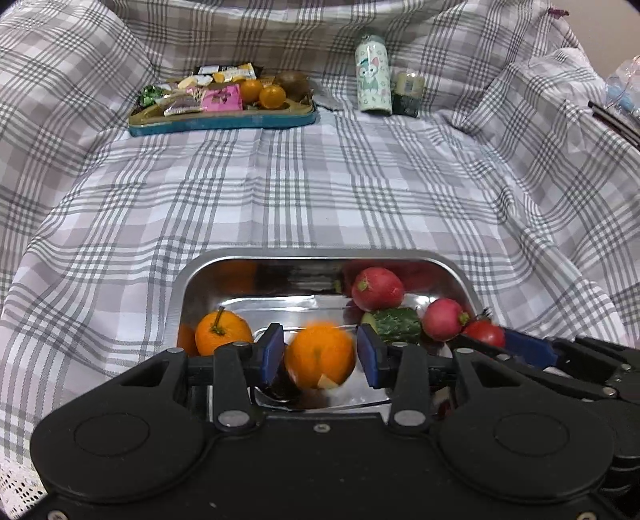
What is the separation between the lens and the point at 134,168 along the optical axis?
1.031ft

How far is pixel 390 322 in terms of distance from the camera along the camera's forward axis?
0.217 meters

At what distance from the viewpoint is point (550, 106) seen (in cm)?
32.6

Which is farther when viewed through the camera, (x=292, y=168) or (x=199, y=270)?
(x=292, y=168)

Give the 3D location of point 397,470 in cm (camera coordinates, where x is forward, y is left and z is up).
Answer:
(4.5, -1.4, -4.0)

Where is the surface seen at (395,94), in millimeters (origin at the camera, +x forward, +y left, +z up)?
(517, -145, 331)

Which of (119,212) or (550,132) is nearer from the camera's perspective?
(119,212)

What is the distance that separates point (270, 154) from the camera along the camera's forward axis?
366 millimetres

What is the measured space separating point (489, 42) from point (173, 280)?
2.226 feet

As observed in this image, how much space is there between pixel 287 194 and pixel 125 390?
278 millimetres

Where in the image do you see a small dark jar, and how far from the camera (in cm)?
[407, 93], 50.1 cm

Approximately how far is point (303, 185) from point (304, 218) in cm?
5.5

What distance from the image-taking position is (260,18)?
39.9 centimetres

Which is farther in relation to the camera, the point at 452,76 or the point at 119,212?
the point at 452,76

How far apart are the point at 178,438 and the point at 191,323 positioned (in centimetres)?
16.9

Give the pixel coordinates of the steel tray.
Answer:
(187, 280)

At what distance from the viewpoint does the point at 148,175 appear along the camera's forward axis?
309 millimetres

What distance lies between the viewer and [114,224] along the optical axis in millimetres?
252

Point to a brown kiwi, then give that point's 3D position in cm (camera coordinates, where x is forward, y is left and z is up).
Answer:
(294, 83), at (41.8, 4.6, 28.4)

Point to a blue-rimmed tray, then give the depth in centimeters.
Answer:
[224,121], 38.9 centimeters

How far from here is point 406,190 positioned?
0.354 metres

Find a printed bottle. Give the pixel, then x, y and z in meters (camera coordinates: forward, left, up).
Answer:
(373, 76), at (0.475, -0.093, 0.344)
